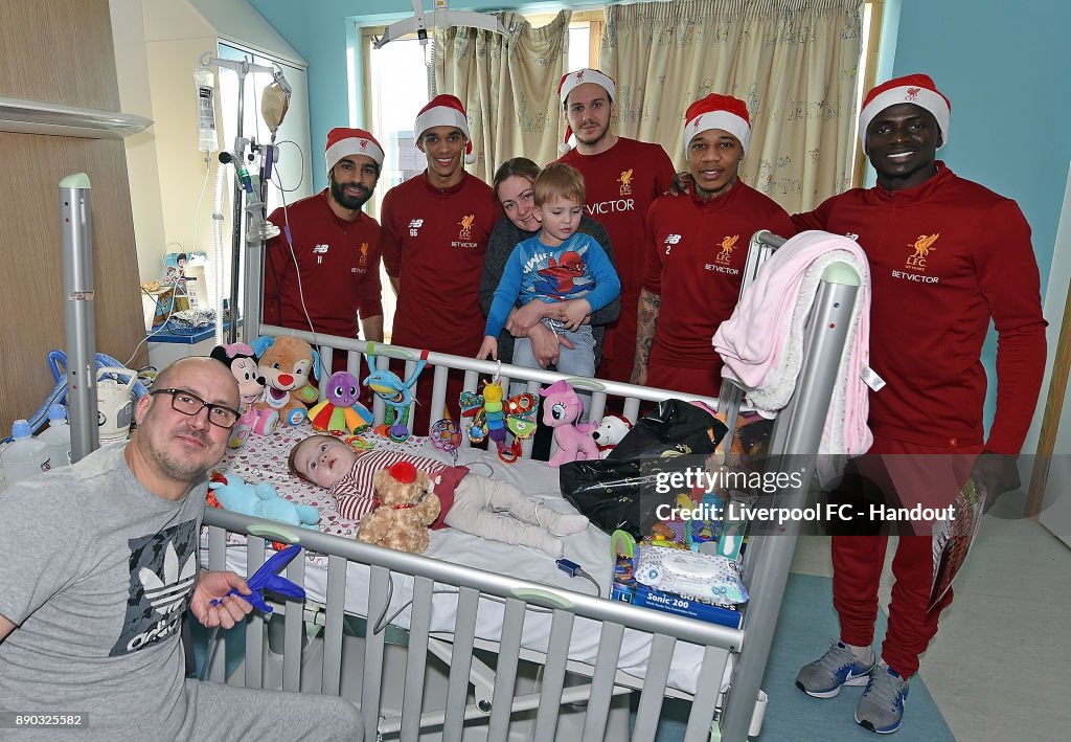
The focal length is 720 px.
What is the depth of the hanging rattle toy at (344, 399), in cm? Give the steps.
Edge pixels: (307, 415), (373, 415)
True size ≈ 21.3 cm
Size in the image = 373 - 307 = 66 px
Depth = focal length · true size / size in the image = 720 · 21.3 / 66 = 232.4 cm
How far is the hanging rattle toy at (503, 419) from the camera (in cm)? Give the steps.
Edge pixels: (461, 394), (534, 435)
True size ≈ 26.0 cm
Size in the image = √((534 - 461)² + (435 - 394)²) = 84 px
Depth = focal length · true size / size in the image = 720 · 26.0 / 84 = 222.9 cm
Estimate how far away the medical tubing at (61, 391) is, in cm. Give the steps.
Edge pixels: (29, 424), (148, 384)
True size ≈ 34.8 cm
Size in the image = √((148 - 29)² + (424 - 384)²) = 126 px
Depth = focal length · true size / size in the image = 720 · 34.8 / 126 = 198.9 cm
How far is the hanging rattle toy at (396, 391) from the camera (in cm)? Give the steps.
Edge pixels: (369, 343), (403, 441)
True size ≈ 33.7 cm
Size in the image = √((403 - 369)² + (441 - 343)²) = 104 px
Depth = focal length · true size / size in the image = 720 · 33.7 / 104 = 233.3 cm
